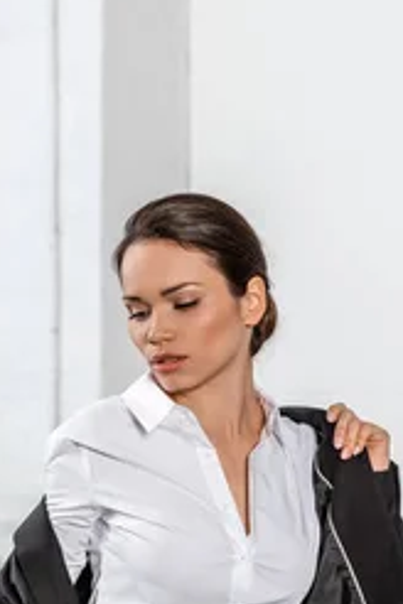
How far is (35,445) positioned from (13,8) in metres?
0.96

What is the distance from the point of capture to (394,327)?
4.57 metres

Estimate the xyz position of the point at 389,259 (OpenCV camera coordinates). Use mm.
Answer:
(414, -95, 4576)

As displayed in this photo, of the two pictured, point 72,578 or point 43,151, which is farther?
point 43,151

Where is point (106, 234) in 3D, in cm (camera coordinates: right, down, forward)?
(-21, -15, 454)

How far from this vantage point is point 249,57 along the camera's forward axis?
474cm

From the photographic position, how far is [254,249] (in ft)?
7.51

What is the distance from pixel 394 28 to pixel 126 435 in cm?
250

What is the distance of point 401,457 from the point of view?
4.54 metres

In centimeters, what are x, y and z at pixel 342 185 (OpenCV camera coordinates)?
(31, -26, 463)

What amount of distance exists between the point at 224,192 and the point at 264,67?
30 cm

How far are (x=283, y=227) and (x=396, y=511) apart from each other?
238cm

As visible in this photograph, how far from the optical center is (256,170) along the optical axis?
4.73m

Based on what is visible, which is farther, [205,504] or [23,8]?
[23,8]

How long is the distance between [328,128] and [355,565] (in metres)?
2.45

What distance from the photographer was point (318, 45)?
15.3 ft

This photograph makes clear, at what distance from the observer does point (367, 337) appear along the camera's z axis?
4.59 metres

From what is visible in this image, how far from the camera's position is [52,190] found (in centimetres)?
455

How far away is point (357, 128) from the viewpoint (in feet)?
15.1

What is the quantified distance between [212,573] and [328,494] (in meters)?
0.21

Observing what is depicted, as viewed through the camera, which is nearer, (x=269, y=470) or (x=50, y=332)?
(x=269, y=470)
